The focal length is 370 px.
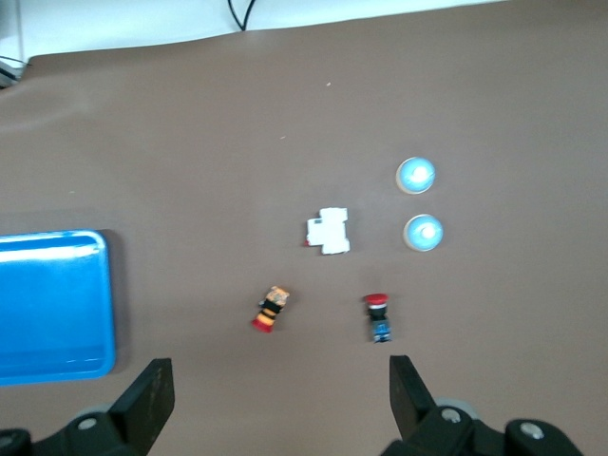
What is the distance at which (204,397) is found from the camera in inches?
26.19

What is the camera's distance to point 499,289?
25.57 inches

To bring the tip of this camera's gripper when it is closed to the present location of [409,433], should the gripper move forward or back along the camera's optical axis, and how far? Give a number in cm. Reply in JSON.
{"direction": "back", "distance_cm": 4.8}

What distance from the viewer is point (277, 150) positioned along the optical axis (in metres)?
0.668

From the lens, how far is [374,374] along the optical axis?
0.655 m

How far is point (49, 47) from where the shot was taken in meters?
0.684

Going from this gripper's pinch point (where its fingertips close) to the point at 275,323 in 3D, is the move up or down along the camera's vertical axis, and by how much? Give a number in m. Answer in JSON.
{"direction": "down", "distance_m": 0.109}

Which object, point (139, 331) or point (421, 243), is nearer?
point (421, 243)

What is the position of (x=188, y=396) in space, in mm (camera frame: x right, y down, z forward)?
(-214, 305, 666)

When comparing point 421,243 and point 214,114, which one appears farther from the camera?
point 214,114

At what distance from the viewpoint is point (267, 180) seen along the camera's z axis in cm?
66.7

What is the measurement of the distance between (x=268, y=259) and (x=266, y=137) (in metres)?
0.222

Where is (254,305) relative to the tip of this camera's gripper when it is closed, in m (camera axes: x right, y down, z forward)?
(-0.083, 0.077, 0.500)

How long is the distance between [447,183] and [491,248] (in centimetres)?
13.9

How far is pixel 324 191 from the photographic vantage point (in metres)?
0.664

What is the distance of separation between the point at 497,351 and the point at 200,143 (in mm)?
651

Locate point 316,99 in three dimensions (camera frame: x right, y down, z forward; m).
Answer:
(0.019, -0.237, 0.667)

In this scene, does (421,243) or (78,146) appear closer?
(421,243)

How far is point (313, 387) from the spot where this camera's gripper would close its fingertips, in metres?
0.543

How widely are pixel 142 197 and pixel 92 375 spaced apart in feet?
1.068

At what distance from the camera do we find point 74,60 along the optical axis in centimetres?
68.3

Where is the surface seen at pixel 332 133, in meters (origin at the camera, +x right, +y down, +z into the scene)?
(0.047, -0.174, 0.665)

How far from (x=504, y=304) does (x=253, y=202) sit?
0.485 metres

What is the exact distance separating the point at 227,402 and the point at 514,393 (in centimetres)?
51.3

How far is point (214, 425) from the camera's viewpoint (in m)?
0.664
